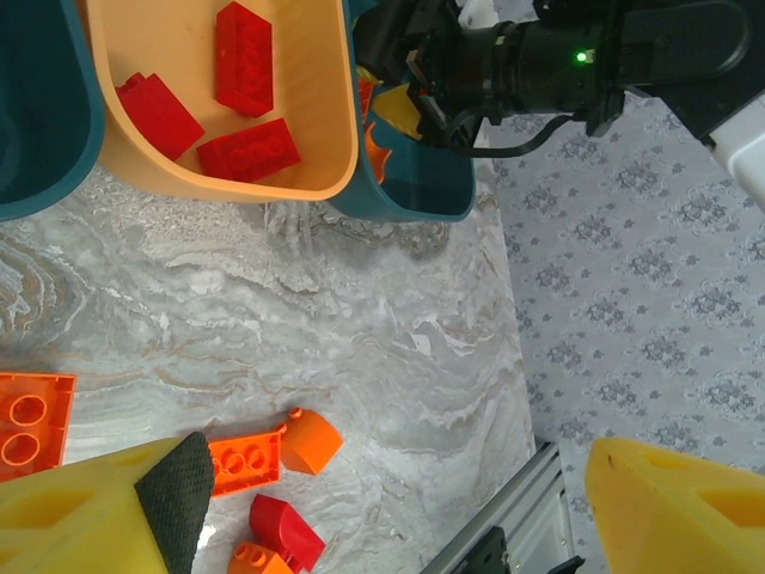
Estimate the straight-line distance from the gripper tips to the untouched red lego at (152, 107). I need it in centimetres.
23.6
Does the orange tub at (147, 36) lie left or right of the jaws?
left
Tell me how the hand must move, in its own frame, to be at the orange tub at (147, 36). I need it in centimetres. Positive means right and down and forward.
[-14.8, -8.8, 24.5]
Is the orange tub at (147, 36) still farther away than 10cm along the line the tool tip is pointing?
yes
